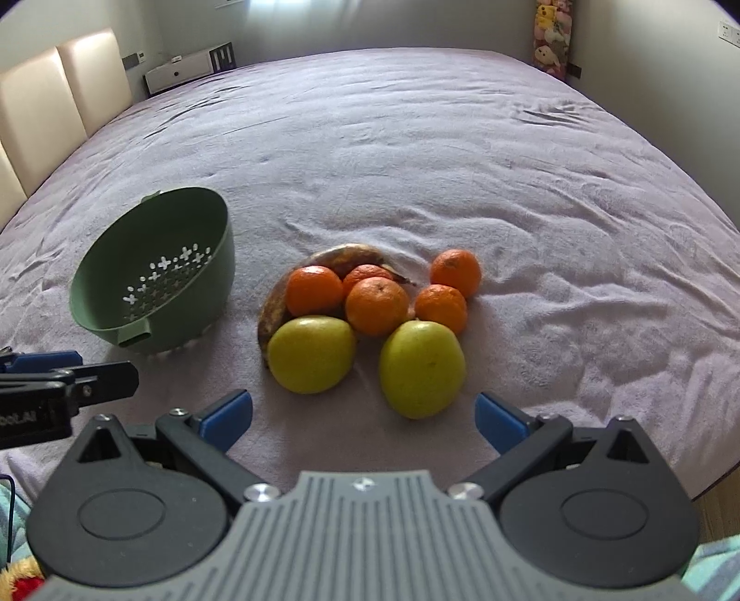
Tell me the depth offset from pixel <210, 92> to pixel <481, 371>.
-29.1 inches.

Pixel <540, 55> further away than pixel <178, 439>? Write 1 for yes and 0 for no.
1

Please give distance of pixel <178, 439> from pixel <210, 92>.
53.4 inches.

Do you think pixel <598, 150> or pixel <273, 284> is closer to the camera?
Pixel <273, 284>.

